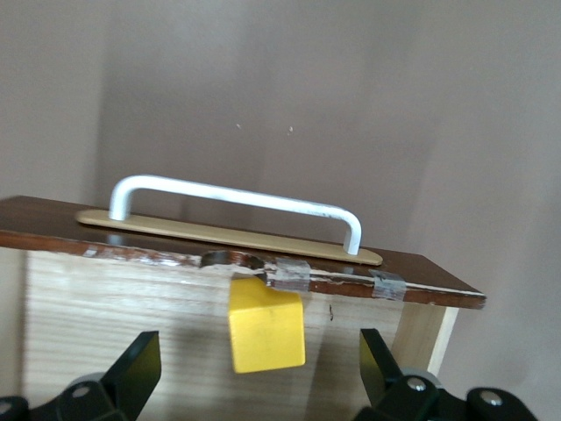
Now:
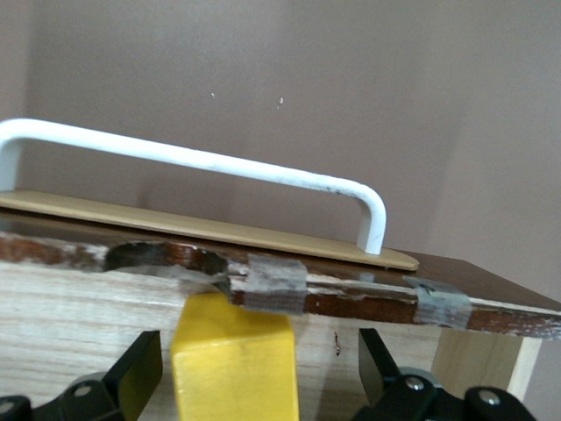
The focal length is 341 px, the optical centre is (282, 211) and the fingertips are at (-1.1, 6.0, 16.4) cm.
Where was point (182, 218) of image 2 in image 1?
[226, 231]
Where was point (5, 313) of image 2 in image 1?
[114, 291]
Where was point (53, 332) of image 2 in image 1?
[143, 304]
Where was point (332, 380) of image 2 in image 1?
[327, 337]
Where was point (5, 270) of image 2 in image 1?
[113, 264]
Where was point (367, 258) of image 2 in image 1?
[348, 257]
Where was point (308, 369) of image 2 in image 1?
[311, 329]
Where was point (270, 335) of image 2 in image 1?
[288, 304]
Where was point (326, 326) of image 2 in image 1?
[323, 300]
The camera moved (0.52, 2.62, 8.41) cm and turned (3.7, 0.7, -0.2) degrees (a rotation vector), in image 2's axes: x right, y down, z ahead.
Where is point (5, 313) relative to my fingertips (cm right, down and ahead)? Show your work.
Same point in image 1: (114, 291)
Lens distortion: small
Corrected for the turn = (114, 291) rotated by (-3.7, -0.7, 0.2) degrees = (105, 315)
Disparity in x = 105 - 5 = 100 px
Pixels from centre = 105 - 282 = -177 px
Depth = (focal length * move right - pixels from centre * move ahead) / disparity = (341 * 0.52 - (-177) * 8.41) / 100 = (177.32 - (-1488.57)) / 100 = 1665.89 / 100 = 16.7 cm
Right of the camera ~ -13.8 cm
Down from the camera ~ 5.0 cm
Offset = (right, down, depth) - fingertips = (-13.8, 5.0, 16.7) - (-1.1, 6.0, 16.4) = (-12.7, -1.0, 0.3) cm
Is that point where the fingertips would close? no
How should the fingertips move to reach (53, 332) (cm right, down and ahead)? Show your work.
Same point in image 1: (143, 304)
Lens distortion: small
Corrected for the turn = (143, 304) rotated by (-3.7, -0.7, 0.2) degrees = (135, 328)
Disparity in x = 135 - 53 = 82 px
Pixels from centre = 135 - 282 = -147 px
Depth = (focal length * move right - pixels from centre * move ahead) / disparity = (341 * 0.52 - (-147) * 8.41) / 82 = (177.32 - (-1236.27)) / 82 = 1413.59 / 82 = 17.2 cm
Right of the camera ~ -11.7 cm
Down from the camera ~ 6.2 cm
Offset = (right, down, depth) - fingertips = (-11.7, 6.2, 17.2) - (-1.1, 6.0, 16.4) = (-10.6, 0.2, 0.8) cm
Is that point where the fingertips would close? no
